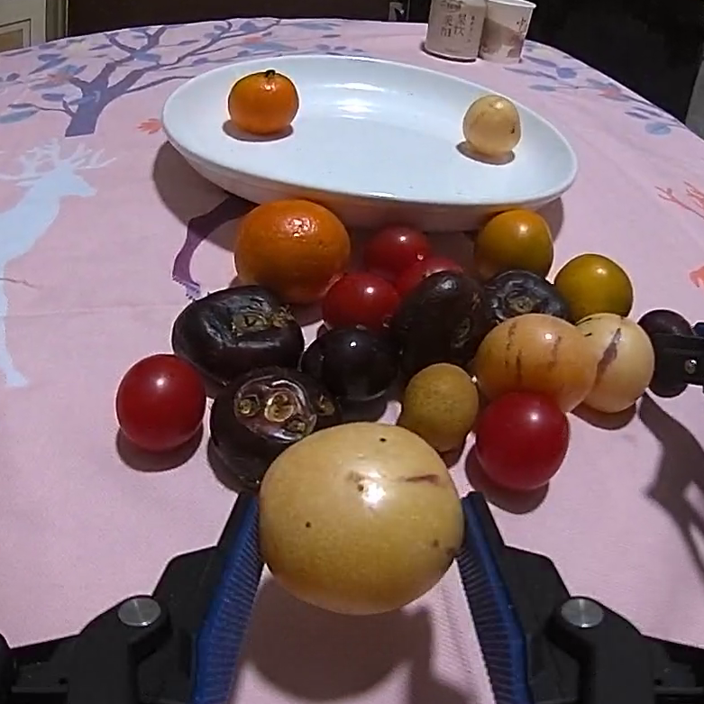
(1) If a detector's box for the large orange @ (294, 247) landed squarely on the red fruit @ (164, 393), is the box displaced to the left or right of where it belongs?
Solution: Left.
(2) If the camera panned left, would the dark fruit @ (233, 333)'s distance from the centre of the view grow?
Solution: No.
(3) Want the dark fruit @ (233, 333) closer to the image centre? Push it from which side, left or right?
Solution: Left.
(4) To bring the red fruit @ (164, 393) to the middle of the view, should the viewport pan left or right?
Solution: Left.
